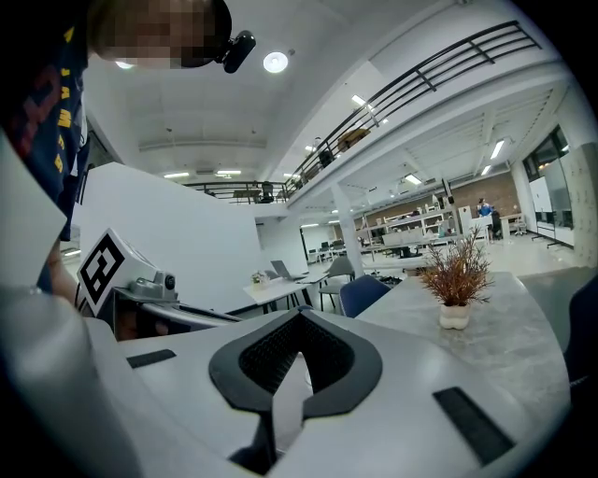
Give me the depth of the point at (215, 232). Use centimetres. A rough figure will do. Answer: 247
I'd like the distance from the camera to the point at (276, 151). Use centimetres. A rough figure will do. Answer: 522
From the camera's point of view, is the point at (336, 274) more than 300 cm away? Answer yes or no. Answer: no
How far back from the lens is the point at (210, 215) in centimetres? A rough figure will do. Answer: 245
